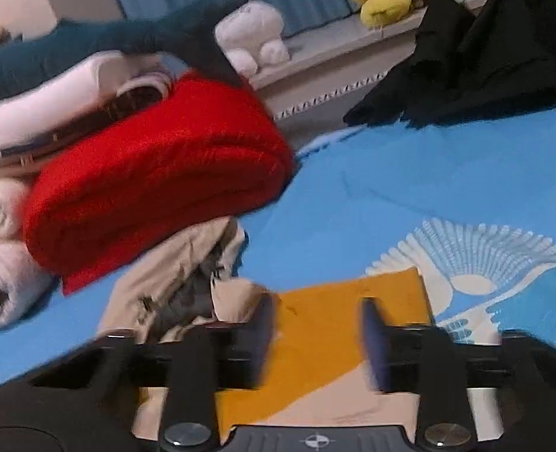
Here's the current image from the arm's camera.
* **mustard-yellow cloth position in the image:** (323,338)
